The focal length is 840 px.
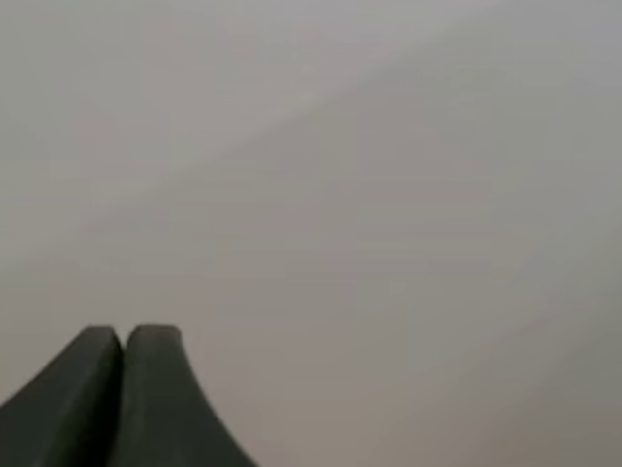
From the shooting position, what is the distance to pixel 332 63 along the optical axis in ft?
1.469

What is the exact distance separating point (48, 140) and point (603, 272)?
0.359 m

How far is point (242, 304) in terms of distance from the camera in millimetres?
551

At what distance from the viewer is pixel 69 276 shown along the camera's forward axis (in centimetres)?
52.4

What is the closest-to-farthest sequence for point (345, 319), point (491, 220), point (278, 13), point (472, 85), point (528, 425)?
point (278, 13), point (472, 85), point (491, 220), point (345, 319), point (528, 425)

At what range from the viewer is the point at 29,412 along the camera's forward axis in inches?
3.41

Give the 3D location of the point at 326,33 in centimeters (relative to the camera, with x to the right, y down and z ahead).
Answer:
(0.8, -10.6, 43.5)

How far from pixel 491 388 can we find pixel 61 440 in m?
0.568

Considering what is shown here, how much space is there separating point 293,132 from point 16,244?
0.611 feet

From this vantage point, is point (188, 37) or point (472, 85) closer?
point (188, 37)

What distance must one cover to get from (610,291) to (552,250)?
2.26 inches

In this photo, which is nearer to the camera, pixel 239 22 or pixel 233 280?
pixel 239 22

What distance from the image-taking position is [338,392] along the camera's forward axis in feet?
1.998

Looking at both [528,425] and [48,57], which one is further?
[528,425]

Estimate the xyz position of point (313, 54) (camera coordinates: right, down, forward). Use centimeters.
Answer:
(0.1, -9.6, 44.3)

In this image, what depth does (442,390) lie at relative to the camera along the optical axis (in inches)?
24.32

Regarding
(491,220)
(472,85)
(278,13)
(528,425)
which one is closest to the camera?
(278,13)

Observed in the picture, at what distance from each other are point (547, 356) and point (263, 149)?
0.862ft

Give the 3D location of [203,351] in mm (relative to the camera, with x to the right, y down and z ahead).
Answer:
(-74, 79, 574)

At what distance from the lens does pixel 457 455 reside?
2.172 ft

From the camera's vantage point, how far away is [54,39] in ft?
1.384

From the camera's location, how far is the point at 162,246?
1.691 feet

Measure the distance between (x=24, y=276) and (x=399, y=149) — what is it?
246 millimetres
